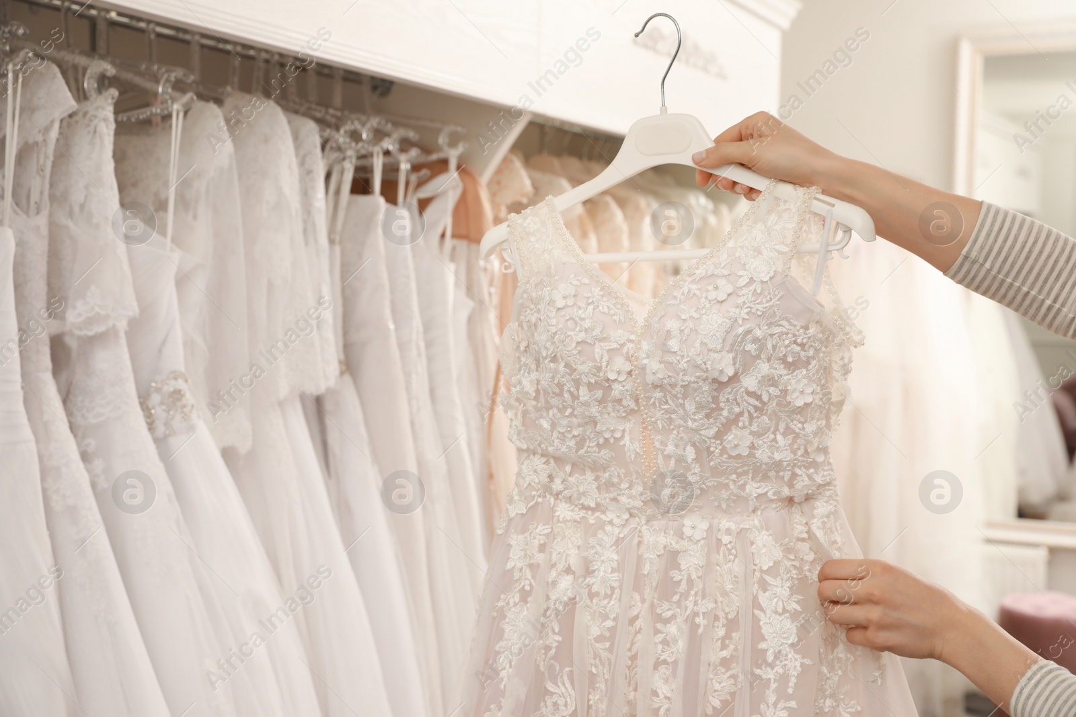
What size is the white plastic hanger at (679, 152) along its longest edge?
1.4 feet end to end.
